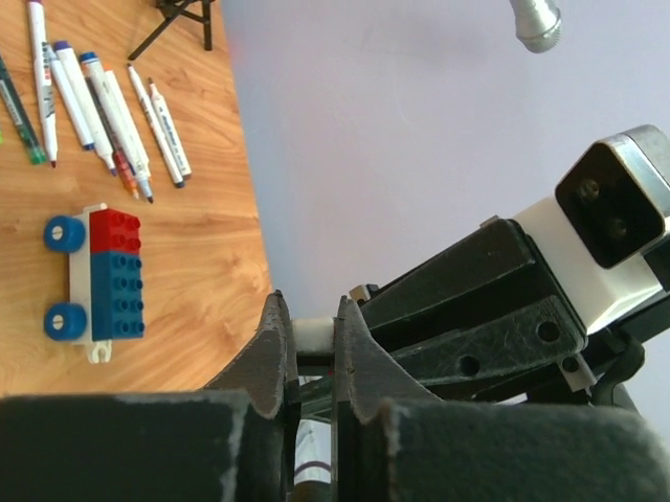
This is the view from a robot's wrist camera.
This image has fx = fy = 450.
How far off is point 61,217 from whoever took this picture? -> ~31.9 centimetres.
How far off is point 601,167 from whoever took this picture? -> ~17.3 centimetres.
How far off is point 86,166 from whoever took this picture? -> ~37.1 centimetres.
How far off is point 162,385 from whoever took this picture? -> ~42.0 centimetres.
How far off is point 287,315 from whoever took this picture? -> ~12.5 centimetres.
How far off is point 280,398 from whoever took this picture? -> ~7.3 centimetres.
